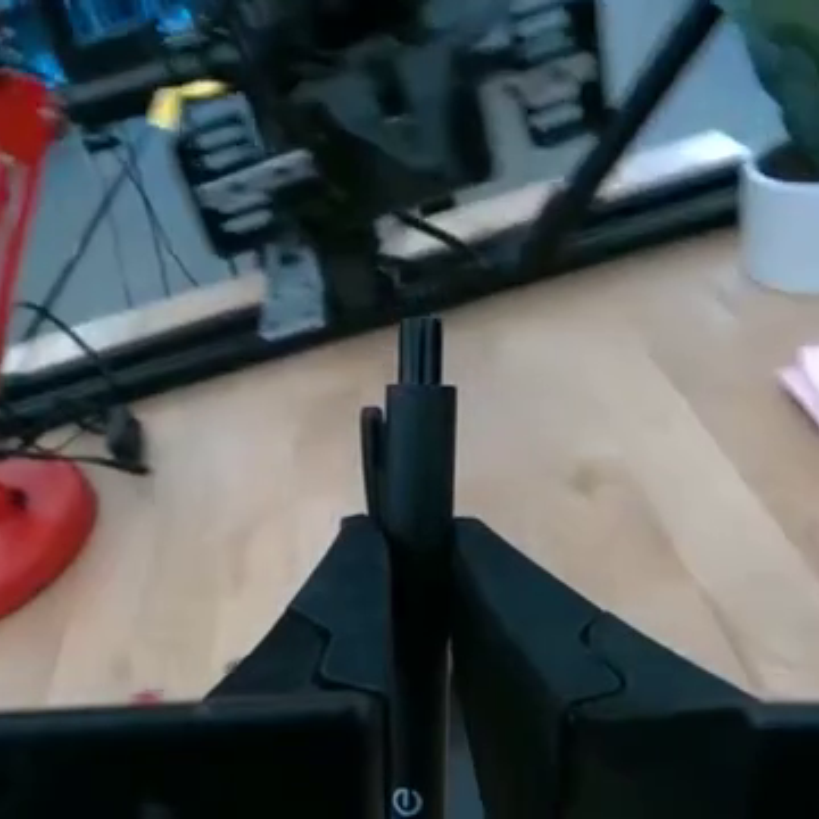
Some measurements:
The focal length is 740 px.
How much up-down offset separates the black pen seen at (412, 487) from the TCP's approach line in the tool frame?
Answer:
Up: 13 millimetres
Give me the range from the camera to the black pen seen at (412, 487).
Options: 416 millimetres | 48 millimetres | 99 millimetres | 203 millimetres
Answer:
99 millimetres
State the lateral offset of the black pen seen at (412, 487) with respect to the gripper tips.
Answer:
Left: 2 millimetres
